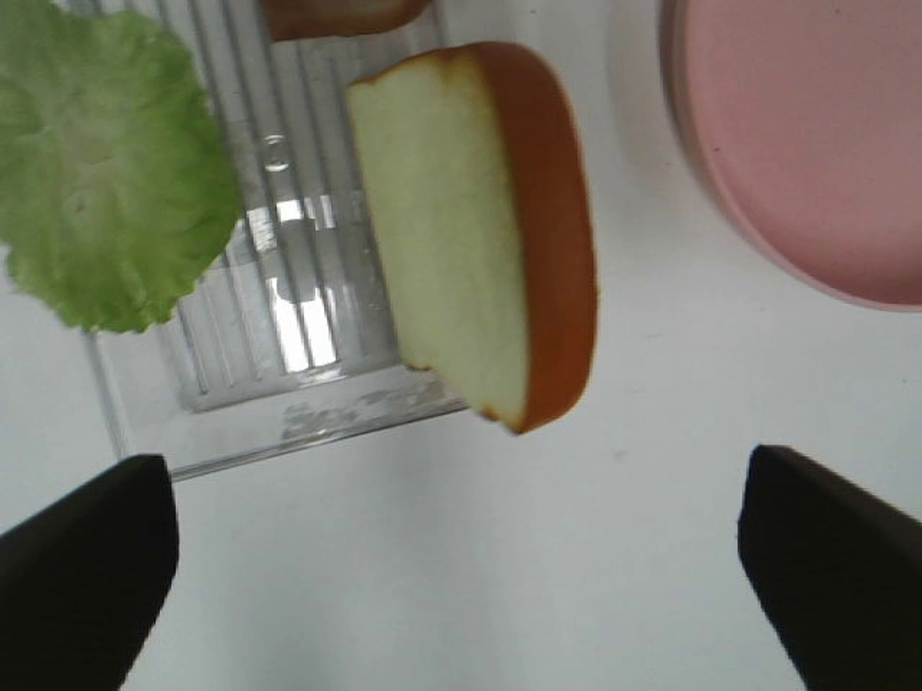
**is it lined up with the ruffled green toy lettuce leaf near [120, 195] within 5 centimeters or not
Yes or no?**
No.

